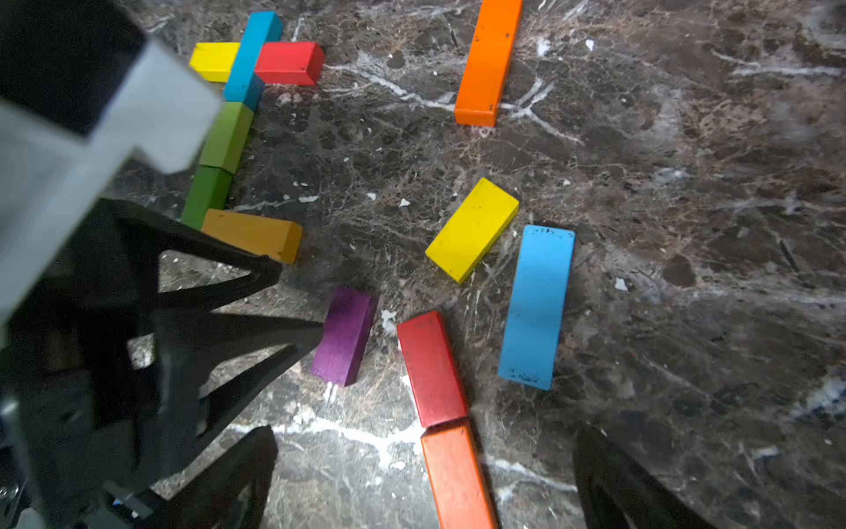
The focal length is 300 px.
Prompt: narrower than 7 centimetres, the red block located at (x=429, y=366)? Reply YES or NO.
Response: YES

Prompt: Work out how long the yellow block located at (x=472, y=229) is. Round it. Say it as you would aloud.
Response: six centimetres

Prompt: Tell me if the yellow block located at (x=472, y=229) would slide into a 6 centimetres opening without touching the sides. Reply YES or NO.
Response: YES

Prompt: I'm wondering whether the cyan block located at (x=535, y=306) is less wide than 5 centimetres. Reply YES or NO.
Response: YES

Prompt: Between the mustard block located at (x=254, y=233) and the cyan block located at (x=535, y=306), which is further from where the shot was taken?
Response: the mustard block

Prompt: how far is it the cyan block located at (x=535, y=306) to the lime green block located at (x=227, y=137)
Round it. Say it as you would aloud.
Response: twenty-nine centimetres

